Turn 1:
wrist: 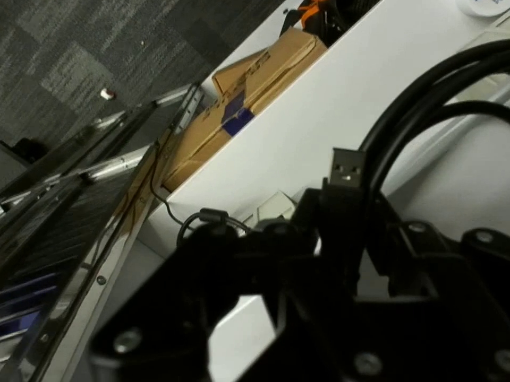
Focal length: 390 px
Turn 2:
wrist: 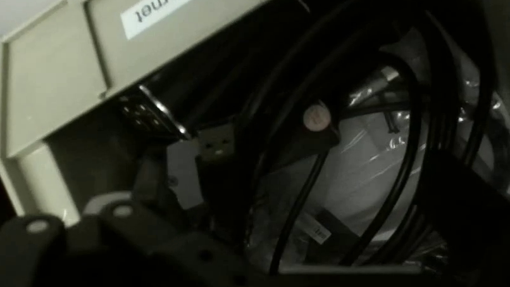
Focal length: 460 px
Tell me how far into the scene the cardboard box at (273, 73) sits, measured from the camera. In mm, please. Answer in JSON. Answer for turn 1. {"estimate_mm": 581}
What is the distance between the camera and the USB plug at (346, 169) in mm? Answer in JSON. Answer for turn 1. {"estimate_mm": 156}
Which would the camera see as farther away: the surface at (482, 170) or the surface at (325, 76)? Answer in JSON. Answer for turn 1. {"estimate": "surface at (325, 76)"}
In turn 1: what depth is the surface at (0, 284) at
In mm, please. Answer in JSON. {"estimate_mm": 451}
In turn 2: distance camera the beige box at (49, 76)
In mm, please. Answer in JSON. {"estimate_mm": 176}
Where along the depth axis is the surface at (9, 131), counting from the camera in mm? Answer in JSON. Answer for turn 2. {"estimate_mm": 176}
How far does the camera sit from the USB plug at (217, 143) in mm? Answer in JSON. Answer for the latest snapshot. {"estimate_mm": 165}
